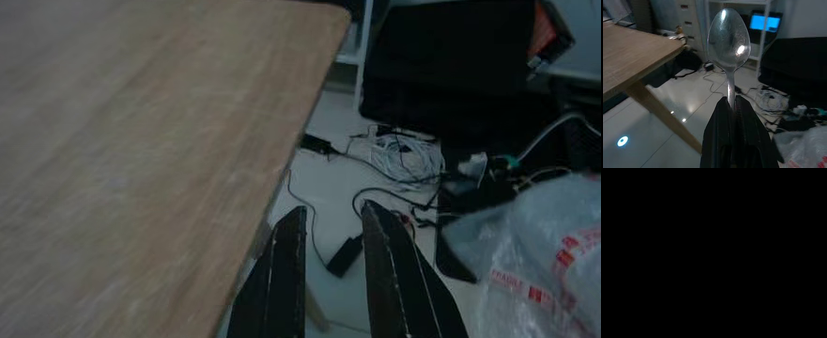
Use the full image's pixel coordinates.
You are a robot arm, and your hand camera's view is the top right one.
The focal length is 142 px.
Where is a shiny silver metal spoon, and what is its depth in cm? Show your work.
Location: (728, 42)
Edge pixels: (709, 59), (746, 59)
Size in pixels = 746 − 709 = 37 px
True size ≈ 3.3 cm
Distance = focal length × true size ÷ size in pixels = 142 × 3.3 ÷ 37 = 12.7 cm
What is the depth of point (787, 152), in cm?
73.0
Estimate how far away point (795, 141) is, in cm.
74.5
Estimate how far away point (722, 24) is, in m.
0.13
